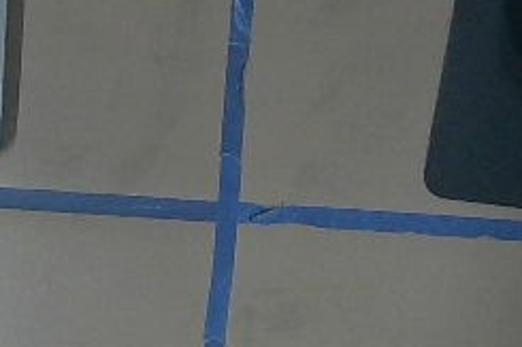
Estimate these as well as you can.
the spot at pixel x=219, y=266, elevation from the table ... 0 centimetres
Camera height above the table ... 45 centimetres
